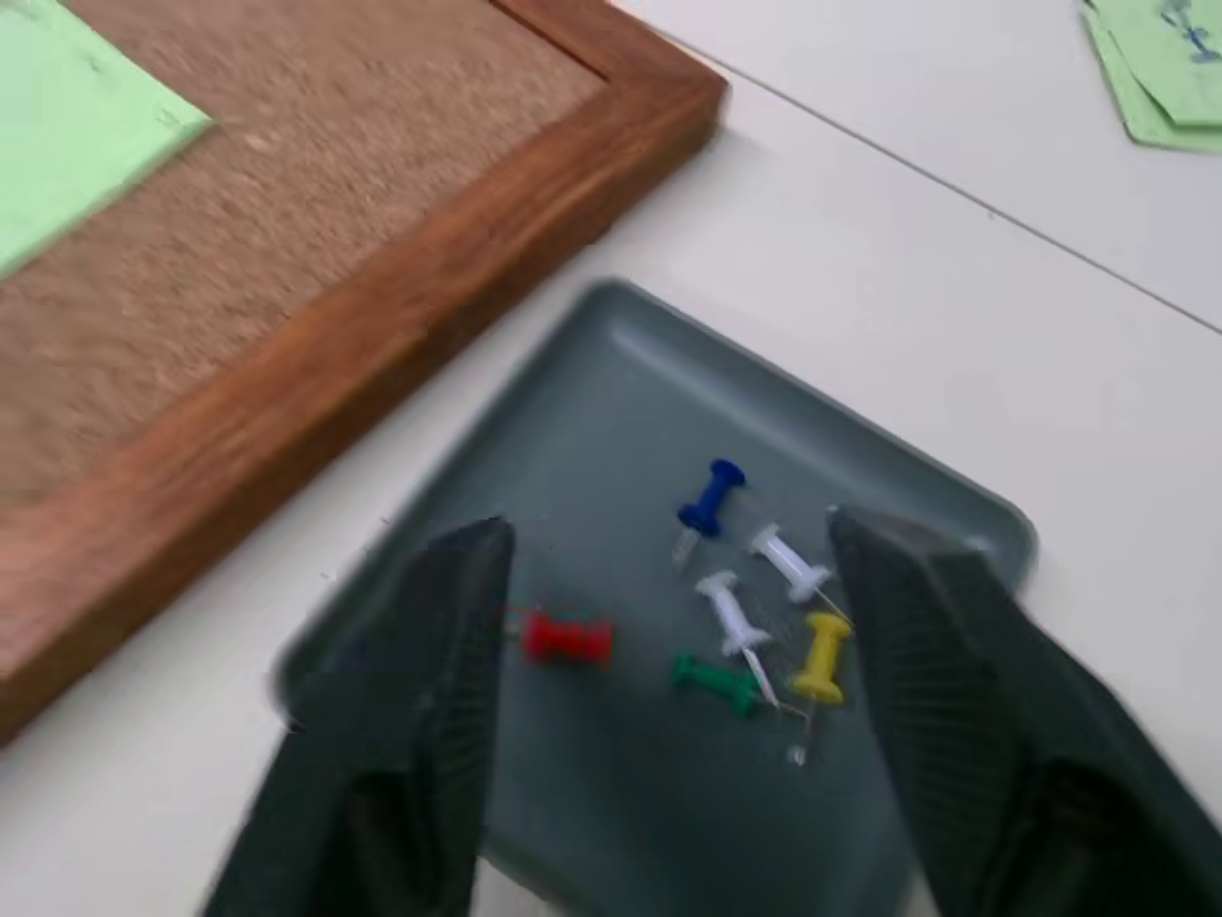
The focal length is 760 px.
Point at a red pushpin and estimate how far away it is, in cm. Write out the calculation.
Pixel: (564, 639)
Opposite edges: (522, 634), (611, 647)
Apparent size = √((611 - 522)² + (647 - 634)²) = 90 px
Real size ≈ 1.5 cm
Depth = focal length × real size / apparent size = 760 × 1.5 / 90 = 12.7 cm
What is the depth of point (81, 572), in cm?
10.5
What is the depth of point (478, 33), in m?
0.16
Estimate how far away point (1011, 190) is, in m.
0.19
